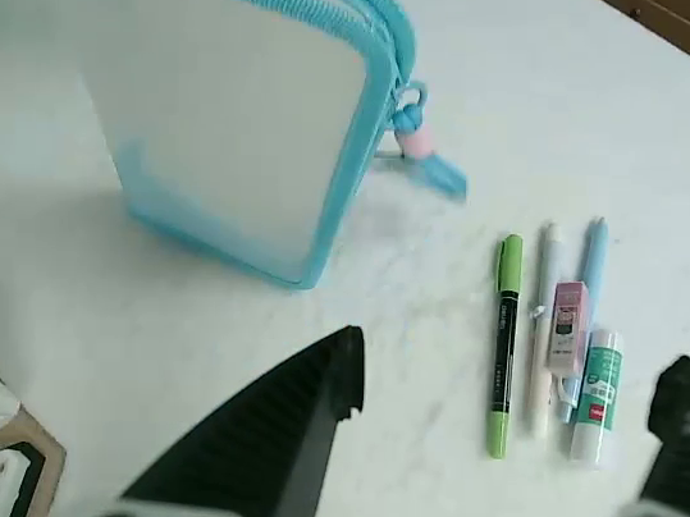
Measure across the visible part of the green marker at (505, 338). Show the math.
Real size: about 14.3 cm
Edges: (498, 458), (511, 236)
Apparent size = sqrt((511 - 498)^2 + (458 - 236)^2) = 222 px
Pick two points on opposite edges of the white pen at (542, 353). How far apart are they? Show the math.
Real size: about 14.6 cm
Edges: (536, 437), (552, 224)
Apparent size = sqrt((552 - 536)^2 + (437 - 224)^2) = 214 px
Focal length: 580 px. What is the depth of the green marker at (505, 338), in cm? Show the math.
Distance from the camera = focal length * real size / apparent size = 580 * 14.3 / 222 = 37.4 cm
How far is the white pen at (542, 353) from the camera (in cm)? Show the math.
Distance from the camera = focal length * real size / apparent size = 580 * 14.6 / 214 = 39.6 cm
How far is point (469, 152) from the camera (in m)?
0.43
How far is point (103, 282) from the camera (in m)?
0.36
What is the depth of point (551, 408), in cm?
35.5
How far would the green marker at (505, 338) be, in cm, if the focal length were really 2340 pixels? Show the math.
Distance from the camera = focal length * real size / apparent size = 2340 * 14.3 / 222 = 150.7 cm
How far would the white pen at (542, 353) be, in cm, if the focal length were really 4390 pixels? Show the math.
Distance from the camera = focal length * real size / apparent size = 4390 * 14.6 / 214 = 299.5 cm
